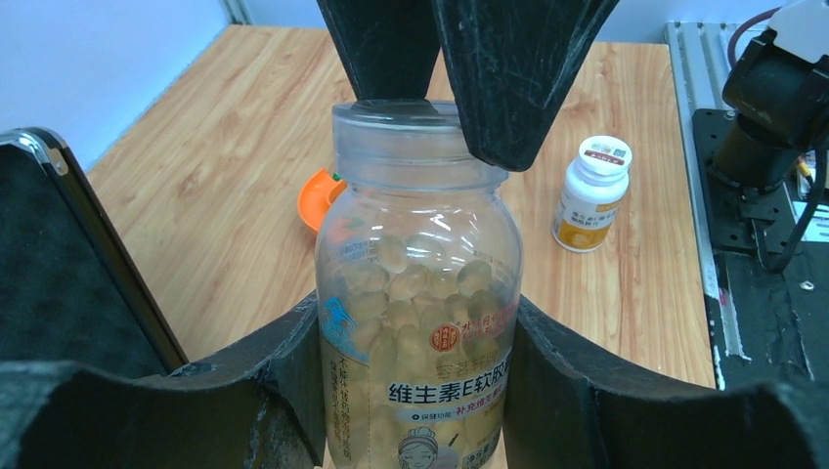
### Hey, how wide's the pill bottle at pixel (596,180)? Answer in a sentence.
The pill bottle at pixel (596,180) is approximately 4.6 centimetres in width.

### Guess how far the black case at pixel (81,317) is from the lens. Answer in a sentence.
From the lens, the black case at pixel (81,317) is about 27.5 centimetres away.

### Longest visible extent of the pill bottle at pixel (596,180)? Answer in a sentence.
Taking its longest dimension, the pill bottle at pixel (596,180) measures about 10.9 centimetres.

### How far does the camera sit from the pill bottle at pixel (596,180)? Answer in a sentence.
From the viewpoint of this photo, the pill bottle at pixel (596,180) is 32.8 centimetres away.

